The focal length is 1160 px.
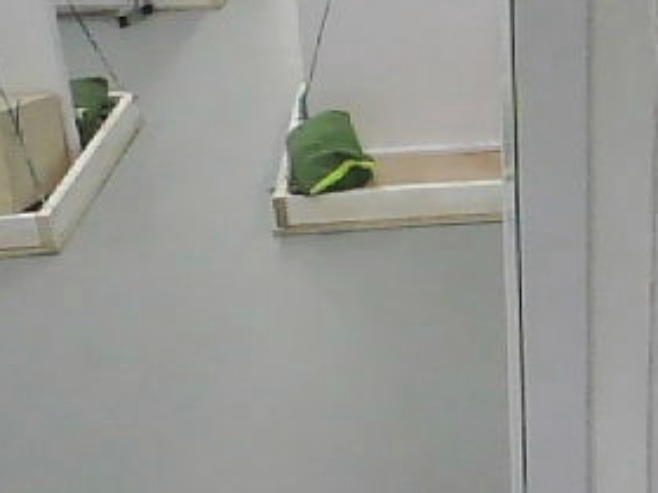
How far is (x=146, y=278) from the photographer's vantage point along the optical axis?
101.00 inches

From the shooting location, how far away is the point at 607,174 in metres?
0.506

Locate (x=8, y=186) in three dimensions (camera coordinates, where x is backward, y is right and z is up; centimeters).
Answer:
(-279.4, -71.7, 13.3)

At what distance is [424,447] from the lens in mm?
1802

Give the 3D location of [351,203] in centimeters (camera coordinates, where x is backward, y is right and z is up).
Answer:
(-274.0, 5.4, 10.1)

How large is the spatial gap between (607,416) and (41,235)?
7.642 feet

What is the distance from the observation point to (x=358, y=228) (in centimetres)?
271.9

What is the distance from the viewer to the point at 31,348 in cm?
228.4

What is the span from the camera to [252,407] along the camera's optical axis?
6.501 feet

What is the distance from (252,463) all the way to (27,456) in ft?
1.202

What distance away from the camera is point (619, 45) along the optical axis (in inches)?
19.22

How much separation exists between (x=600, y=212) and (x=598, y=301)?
42mm

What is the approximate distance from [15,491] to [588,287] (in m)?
1.465

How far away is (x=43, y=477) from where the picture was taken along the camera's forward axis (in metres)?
1.846

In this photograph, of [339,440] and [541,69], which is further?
[339,440]

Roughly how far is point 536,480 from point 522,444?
0.97 inches

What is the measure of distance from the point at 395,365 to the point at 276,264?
1.887 ft

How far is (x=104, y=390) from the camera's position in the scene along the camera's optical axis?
2.100 metres

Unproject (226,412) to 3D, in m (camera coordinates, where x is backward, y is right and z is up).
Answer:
(-1.982, -0.168, -0.277)
